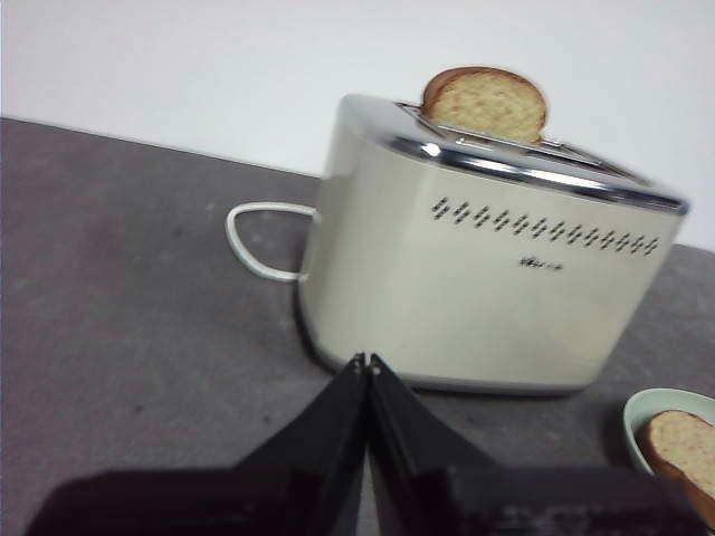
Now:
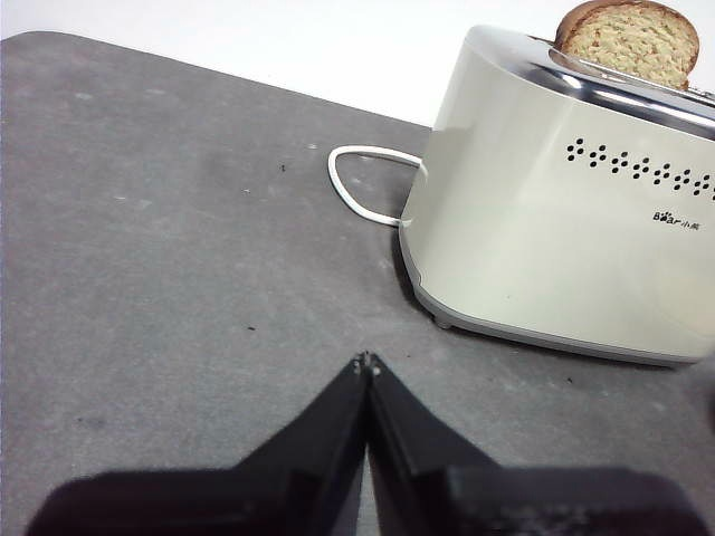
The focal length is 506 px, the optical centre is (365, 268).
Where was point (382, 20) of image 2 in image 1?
[275, 82]
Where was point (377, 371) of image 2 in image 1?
on the gripper
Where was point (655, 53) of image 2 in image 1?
[508, 113]
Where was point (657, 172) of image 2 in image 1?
[517, 223]
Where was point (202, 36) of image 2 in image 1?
[90, 102]
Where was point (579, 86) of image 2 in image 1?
[435, 154]
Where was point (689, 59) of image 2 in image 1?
[539, 118]
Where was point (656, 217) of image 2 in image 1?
[523, 262]
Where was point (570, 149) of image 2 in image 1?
[436, 208]
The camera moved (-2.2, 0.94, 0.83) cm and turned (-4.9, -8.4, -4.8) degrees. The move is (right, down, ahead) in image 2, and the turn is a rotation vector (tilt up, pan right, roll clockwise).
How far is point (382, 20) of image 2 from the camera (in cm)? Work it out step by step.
Same point in image 1: (275, 82)
Lens distortion: small
Corrected for the turn = (275, 82) rotated by (4.9, 8.4, 4.8) degrees = (366, 30)
Disparity in x = 366 − 382 = -16 px
Pixels from centre = 366 − 365 = 1 px
Depth = (focal length × move right − pixels from centre × move ahead) ÷ disparity = (506 × (-2.2) − 1 × 0.83) ÷ (-16) = (-1113.2 − 0.83) ÷ (-16) = -1114.03 ÷ (-16) = 69.6 cm
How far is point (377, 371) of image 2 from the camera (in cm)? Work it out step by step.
Same point in image 1: it moves with the camera, so can't triangulate
Depth by eye ≈ 11.8 cm
